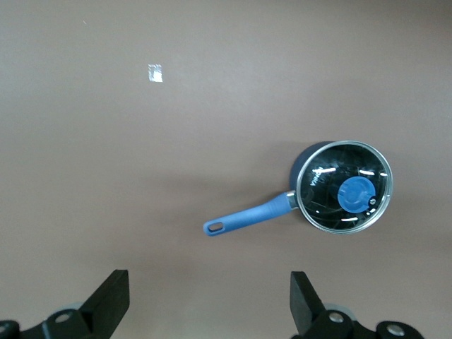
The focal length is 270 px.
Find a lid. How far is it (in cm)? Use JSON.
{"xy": [344, 183], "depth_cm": 43.8}
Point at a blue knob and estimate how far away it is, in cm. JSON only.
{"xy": [355, 193], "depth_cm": 44.2}
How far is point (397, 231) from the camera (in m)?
0.588
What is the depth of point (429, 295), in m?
0.614
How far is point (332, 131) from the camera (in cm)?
55.2
